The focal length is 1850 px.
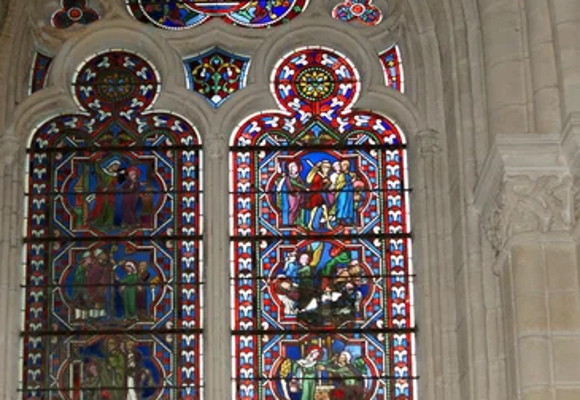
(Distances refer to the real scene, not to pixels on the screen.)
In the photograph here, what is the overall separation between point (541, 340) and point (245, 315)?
3.61 meters

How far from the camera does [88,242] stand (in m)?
17.8

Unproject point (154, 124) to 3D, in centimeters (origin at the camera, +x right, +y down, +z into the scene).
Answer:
(-136, -76, 1854)

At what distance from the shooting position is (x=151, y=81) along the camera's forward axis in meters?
18.8

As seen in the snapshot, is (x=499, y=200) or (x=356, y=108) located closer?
(x=499, y=200)

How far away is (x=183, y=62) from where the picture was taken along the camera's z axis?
18.8m

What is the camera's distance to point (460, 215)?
667 inches

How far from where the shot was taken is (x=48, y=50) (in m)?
18.9

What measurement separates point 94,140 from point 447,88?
11.6 feet

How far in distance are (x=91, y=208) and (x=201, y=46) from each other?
83.2 inches

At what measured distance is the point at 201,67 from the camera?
1887 centimetres

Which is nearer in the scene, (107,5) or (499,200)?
(499,200)

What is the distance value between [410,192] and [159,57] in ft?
9.65

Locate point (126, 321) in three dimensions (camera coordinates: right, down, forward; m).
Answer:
(-1.55, 1.15, 17.47)

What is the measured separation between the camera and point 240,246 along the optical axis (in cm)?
1784

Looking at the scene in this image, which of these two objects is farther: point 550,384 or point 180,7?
point 180,7

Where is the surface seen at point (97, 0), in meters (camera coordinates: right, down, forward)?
(-1.99, -2.07, 19.08)

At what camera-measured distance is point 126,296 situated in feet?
57.7

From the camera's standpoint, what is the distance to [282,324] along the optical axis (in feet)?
57.4

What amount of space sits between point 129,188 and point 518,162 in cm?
449

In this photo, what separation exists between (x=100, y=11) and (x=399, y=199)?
3.74m
